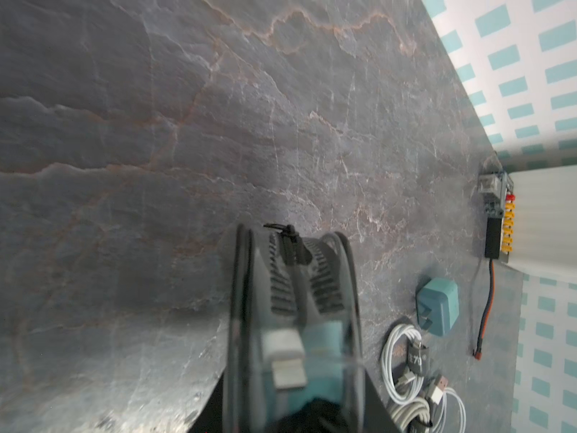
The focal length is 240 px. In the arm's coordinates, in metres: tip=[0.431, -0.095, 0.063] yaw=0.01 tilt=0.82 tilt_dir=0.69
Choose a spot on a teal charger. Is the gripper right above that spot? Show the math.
Teal charger: pixel (323, 359)
Where the gripper would land: (234, 309)
Error right in the image ≈ -0.021 m (measured parallel to the ground, though from here the point appears right of the landing spot)
Error up in the image ≈ 0.019 m (measured parallel to the ground, though from here the point appears below the landing spot)
Image right, in the arm's axes = (cos(yaw), sin(yaw)) = (cos(0.01), sin(0.01)) = (1.000, 0.010)
Image up, in the arm's axes = (-sin(yaw), cos(yaw)) = (-0.010, 1.000)
Move = error right × image right + error up × image up = -0.021 × (1.000, 0.010) + 0.019 × (-0.010, 1.000) = (-0.021, 0.019) m
New position = tip + move = (0.431, -0.095) + (-0.021, 0.019) = (0.410, -0.076) m
Distance to move = √((-0.021)² + 0.019²) = 0.028 m
Lined up (within 0.02 m)? 0.028 ≥ 0.02, so no
